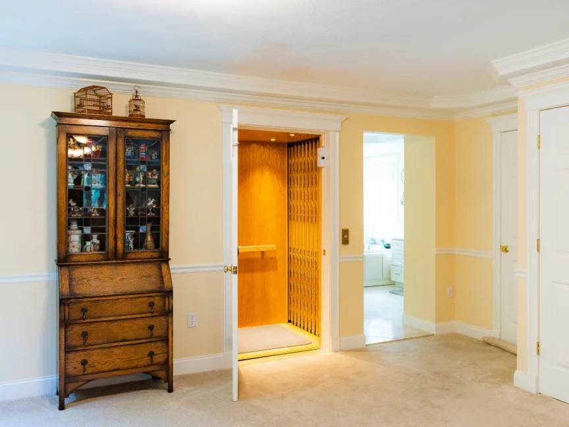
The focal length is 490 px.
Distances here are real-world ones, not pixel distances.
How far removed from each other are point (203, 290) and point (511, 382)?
2587 mm

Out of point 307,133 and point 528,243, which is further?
point 307,133

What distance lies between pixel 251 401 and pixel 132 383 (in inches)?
39.6

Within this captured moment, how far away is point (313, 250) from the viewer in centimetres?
511

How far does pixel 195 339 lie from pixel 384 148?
17.8 feet

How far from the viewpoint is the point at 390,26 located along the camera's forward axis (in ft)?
9.48

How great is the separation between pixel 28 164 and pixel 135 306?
1.31 m

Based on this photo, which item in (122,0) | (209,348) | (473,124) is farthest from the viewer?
(473,124)

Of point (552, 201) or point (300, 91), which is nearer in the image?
point (552, 201)

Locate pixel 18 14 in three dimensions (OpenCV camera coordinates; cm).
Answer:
(-147, -110, 271)

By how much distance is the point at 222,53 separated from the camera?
135 inches

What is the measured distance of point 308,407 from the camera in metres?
3.38

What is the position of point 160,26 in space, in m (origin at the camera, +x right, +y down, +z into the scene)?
(-0.74, -1.11, 2.91)

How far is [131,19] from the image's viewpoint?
9.18ft

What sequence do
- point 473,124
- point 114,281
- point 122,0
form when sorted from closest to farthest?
point 122,0 < point 114,281 < point 473,124

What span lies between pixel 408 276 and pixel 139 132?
11.5 ft

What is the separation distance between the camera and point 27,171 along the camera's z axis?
360cm

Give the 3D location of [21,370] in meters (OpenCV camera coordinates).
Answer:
(-1.93, 1.15, 3.59)

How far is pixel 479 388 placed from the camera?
3746 mm

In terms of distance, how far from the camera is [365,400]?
350cm

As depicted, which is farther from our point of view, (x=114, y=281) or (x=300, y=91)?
(x=300, y=91)

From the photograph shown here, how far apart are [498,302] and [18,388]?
4.33 metres

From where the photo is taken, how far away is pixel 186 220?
13.4ft
